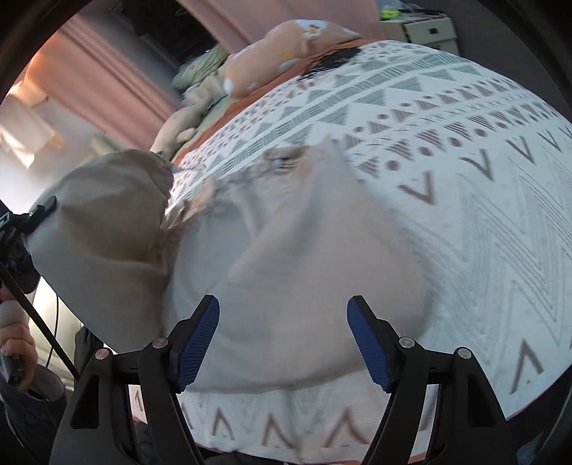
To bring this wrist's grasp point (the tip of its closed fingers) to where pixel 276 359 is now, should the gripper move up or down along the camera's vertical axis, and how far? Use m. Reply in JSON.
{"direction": "down", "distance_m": 0.068}

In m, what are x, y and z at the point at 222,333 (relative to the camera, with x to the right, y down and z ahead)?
(-0.068, 0.102, 0.222)

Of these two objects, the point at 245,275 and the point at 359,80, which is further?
the point at 359,80

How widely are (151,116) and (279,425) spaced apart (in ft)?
5.807

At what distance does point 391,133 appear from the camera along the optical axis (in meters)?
0.234

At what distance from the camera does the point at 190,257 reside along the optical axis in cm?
33.8

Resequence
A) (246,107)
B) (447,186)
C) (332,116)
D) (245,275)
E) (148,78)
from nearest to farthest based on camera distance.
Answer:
(447,186), (245,275), (332,116), (246,107), (148,78)

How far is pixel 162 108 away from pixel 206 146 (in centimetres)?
96.0

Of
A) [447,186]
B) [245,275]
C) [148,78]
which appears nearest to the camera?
[447,186]

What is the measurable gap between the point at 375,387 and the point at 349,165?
0.235m

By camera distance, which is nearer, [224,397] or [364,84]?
[224,397]

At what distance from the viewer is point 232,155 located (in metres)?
0.499

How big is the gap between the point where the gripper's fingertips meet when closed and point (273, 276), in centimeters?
9.4

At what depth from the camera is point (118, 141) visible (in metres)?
1.243

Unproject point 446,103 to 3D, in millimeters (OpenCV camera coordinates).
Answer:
(229, -195, 203)

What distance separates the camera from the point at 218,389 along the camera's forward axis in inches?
7.58

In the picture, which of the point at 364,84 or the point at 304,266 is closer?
the point at 304,266

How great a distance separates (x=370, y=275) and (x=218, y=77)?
1624 mm

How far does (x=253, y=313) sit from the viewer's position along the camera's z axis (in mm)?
213

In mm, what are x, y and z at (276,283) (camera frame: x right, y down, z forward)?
(-8, 41, 216)

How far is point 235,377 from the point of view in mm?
188

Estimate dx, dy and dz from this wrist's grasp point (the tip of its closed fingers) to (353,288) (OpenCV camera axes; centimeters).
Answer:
(5.5, 0.2, 4.3)

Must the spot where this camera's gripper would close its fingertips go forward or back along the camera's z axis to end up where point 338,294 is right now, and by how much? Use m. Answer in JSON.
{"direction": "forward", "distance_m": 0.048}

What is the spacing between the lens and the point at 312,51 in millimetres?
656

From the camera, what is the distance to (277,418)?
14.8 cm

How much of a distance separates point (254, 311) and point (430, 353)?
0.573 feet

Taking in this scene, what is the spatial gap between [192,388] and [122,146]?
6.074 ft
